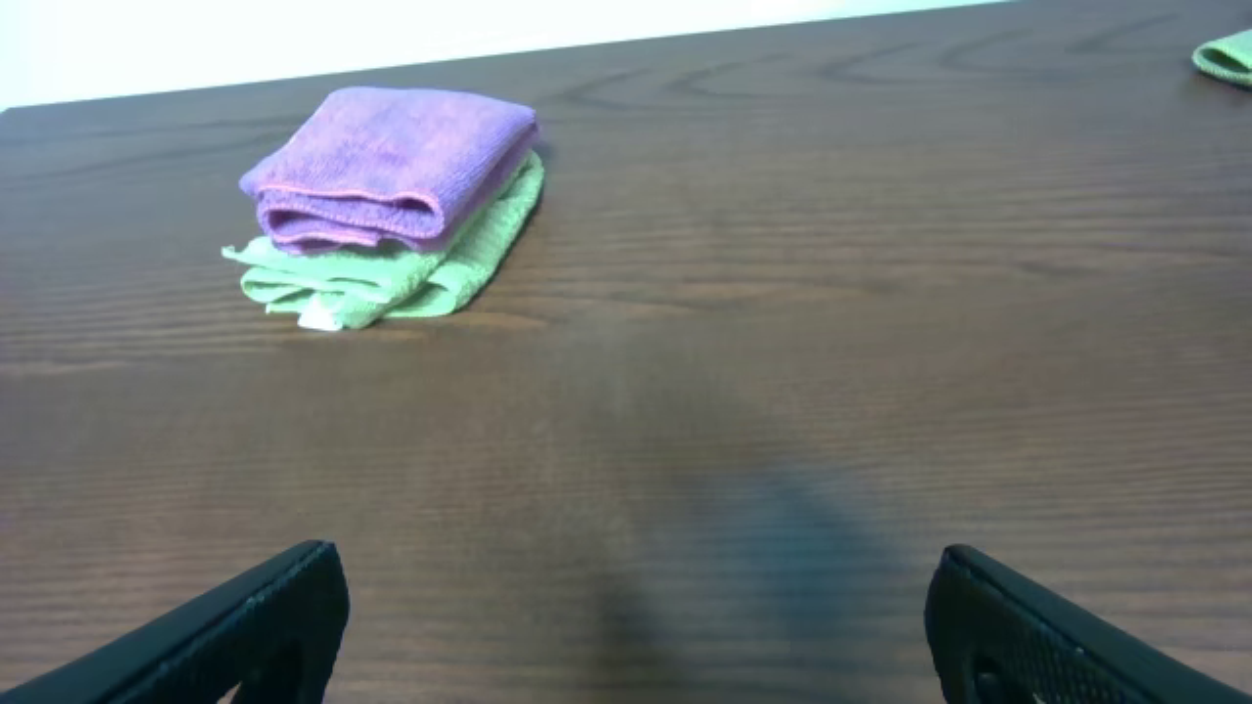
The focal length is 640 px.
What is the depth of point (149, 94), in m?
0.56
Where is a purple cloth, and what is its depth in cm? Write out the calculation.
Location: (398, 159)
Endpoints: (244, 175), (520, 161)
Size in the image = √((520 - 244)² + (175 - 161)²) = 276 px
Actual size ≈ 14.1 cm
Distance from the camera = focal length × actual size / size in the image = 640 × 14.1 / 276 = 32.7 cm
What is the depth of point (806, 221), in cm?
35.8
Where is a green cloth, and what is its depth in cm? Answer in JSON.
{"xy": [349, 286], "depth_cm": 31.5}
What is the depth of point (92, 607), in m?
0.23
